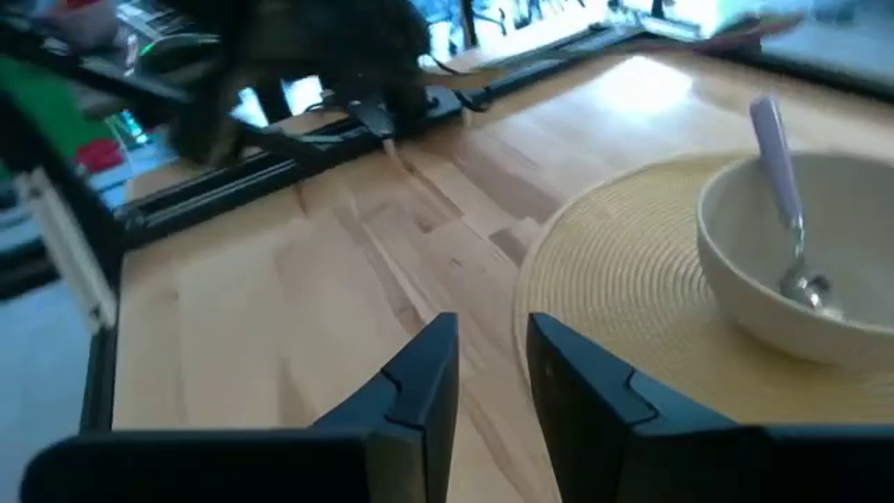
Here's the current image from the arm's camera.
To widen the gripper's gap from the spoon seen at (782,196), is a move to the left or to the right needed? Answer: left
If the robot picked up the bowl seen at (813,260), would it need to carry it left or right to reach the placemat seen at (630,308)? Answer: left
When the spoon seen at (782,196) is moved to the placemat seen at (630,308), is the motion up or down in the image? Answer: down
